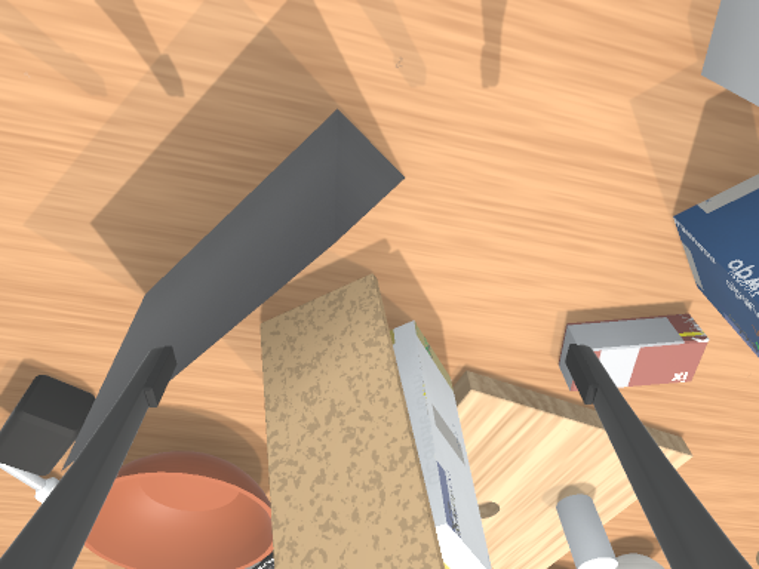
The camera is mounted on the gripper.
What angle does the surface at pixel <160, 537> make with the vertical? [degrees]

Approx. 39°

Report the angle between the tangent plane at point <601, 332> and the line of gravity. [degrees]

Approx. 0°

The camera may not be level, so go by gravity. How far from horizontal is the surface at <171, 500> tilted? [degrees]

Approx. 1°

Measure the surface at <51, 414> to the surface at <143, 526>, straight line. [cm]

Approx. 10.7 cm

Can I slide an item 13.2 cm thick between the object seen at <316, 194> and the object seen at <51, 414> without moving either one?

Nope

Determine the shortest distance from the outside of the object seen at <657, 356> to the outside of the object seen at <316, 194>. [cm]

Approx. 10.6 cm

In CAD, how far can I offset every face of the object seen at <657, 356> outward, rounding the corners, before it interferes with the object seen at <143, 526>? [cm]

Approx. 15.8 cm

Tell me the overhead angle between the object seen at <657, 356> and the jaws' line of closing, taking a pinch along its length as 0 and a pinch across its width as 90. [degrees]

Approx. 4°

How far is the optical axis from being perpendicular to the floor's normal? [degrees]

Approx. 53°

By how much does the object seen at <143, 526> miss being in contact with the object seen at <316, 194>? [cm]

Approx. 6.4 cm

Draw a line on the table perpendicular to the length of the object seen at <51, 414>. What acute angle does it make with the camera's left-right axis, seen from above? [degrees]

Approx. 44°

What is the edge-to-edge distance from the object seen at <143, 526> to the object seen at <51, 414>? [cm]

Approx. 1.8 cm

